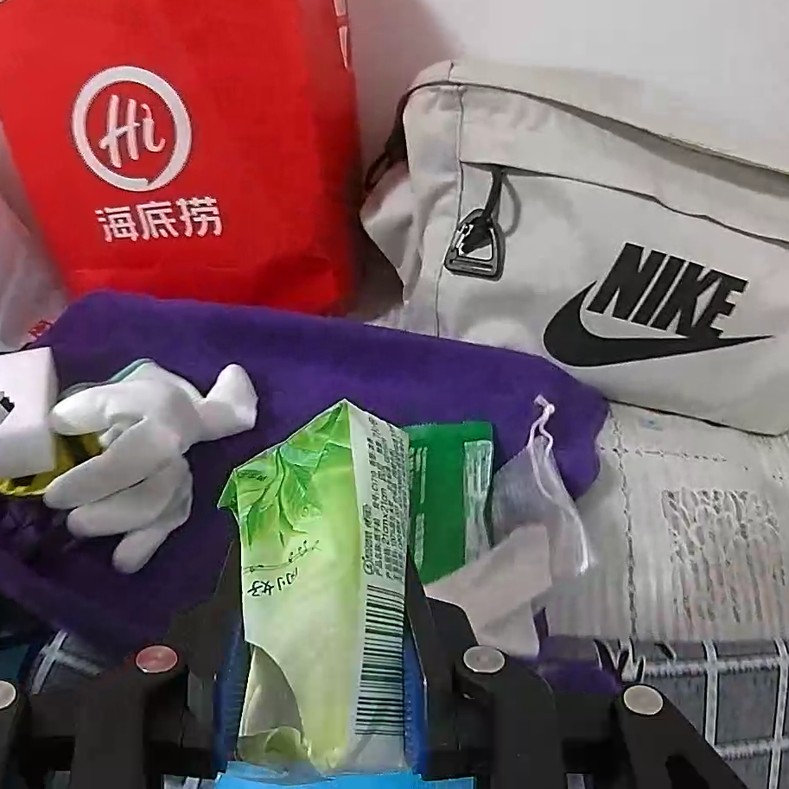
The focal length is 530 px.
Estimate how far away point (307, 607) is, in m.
0.089
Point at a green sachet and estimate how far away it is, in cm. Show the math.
Pixel: (320, 507)
Opposite edges: (242, 587), (403, 587)
Apparent span = 403 − 242 = 161 px
True span ≈ 3.0 cm
Depth = focal length × true span / apparent span = 530 × 3.0 / 161 = 9.9 cm
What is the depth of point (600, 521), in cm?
24.0
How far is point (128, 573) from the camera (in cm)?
23.6
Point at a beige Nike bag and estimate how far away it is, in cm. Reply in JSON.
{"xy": [565, 215], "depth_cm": 24.3}
